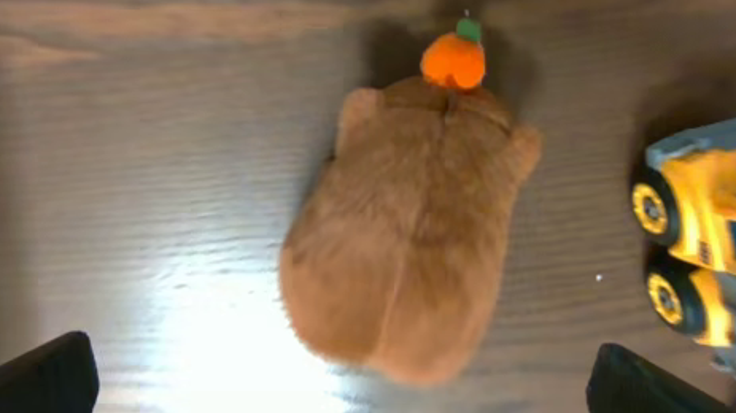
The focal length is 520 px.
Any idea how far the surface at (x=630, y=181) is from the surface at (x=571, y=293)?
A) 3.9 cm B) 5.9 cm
B)
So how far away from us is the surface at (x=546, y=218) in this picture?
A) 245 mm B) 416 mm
A)
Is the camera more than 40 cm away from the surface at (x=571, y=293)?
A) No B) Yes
A)
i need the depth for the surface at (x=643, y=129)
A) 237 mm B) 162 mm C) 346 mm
A)
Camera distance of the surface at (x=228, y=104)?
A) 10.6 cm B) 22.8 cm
B)
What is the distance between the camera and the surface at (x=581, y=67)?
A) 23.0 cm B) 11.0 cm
A)
